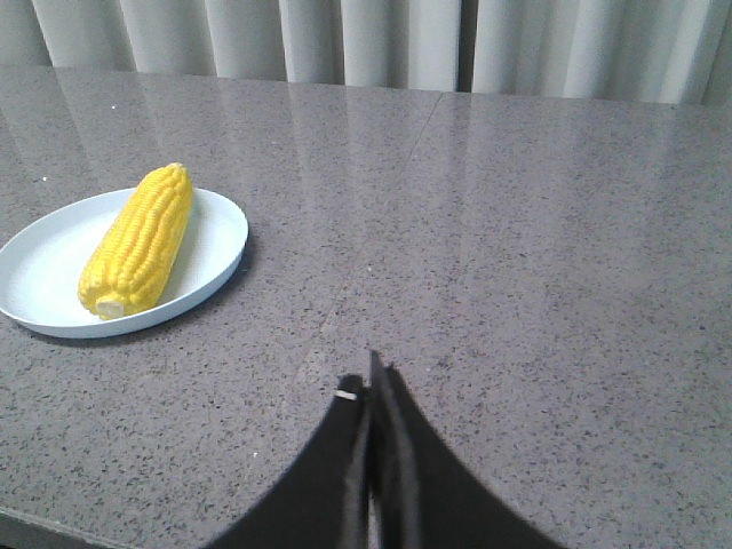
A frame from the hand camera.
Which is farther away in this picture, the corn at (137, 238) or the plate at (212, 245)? The plate.
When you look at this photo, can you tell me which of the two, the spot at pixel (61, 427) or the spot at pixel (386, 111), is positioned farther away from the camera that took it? The spot at pixel (386, 111).
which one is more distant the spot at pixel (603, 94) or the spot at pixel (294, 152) The spot at pixel (603, 94).
